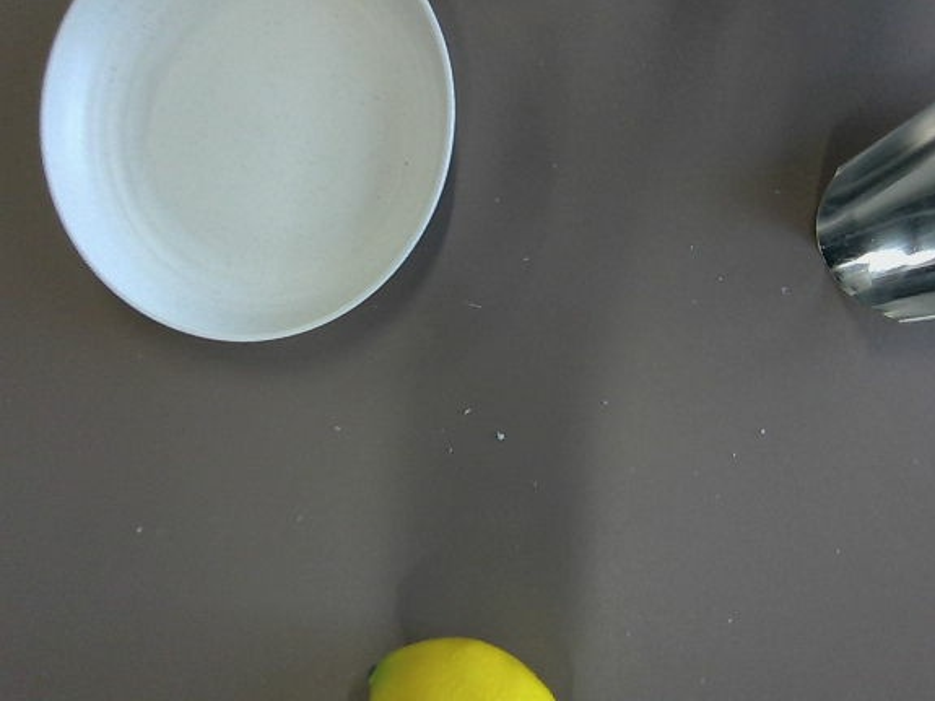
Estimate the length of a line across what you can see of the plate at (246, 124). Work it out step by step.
Physical size: about 20.4 cm
Edge pixels: (41, 131), (452, 131)
Apparent size = 452 - 41 = 411 px
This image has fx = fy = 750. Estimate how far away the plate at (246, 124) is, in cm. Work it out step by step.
Distance = focal length * physical size / apparent size = 750 * 20.4 / 411 = 37.2 cm
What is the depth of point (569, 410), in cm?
35.0
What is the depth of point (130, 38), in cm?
36.8
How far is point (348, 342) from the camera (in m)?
0.36
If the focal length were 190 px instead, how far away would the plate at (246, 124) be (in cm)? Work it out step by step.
Distance = focal length * physical size / apparent size = 190 * 20.4 / 411 = 9.4 cm
